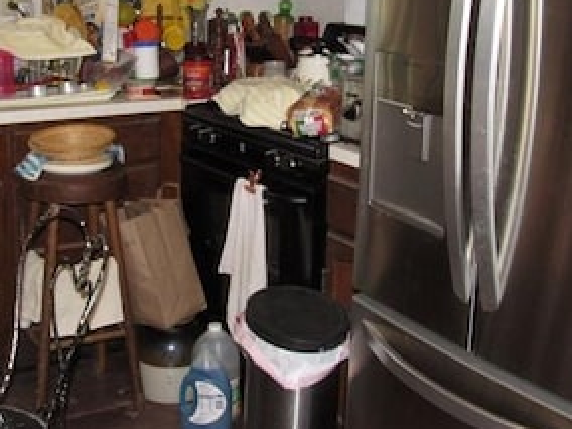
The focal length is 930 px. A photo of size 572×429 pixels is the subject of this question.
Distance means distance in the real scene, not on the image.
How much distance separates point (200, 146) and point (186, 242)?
33 cm

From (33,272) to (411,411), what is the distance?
1.46m

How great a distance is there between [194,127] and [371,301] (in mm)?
1244

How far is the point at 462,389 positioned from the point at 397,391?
0.66 feet

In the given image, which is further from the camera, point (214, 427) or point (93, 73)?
point (93, 73)

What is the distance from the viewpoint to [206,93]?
317cm

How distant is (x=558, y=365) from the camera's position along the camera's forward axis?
162cm

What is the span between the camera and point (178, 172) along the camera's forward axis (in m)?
3.23

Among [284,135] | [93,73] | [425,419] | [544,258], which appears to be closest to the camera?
[544,258]

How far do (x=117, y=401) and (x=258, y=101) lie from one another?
1043 mm

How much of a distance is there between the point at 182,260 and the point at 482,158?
4.90 feet

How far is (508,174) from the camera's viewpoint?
1.62m

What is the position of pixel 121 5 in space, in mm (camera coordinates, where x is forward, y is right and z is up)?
(3423, -620, 790)

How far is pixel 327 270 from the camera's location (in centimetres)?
260

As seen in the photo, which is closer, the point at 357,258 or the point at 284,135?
the point at 357,258

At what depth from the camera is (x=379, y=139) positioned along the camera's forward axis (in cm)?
194

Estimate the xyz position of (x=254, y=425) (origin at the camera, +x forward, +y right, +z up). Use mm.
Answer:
(2250, -75, -495)

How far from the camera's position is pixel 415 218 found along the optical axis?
187 cm

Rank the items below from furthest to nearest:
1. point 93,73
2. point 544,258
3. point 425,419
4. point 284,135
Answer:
point 93,73
point 284,135
point 425,419
point 544,258

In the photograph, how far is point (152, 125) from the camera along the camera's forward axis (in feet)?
10.4

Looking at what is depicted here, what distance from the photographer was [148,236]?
2.88m

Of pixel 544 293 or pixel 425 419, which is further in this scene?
pixel 425 419

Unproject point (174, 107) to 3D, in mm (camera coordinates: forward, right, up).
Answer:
(3167, -386, 369)
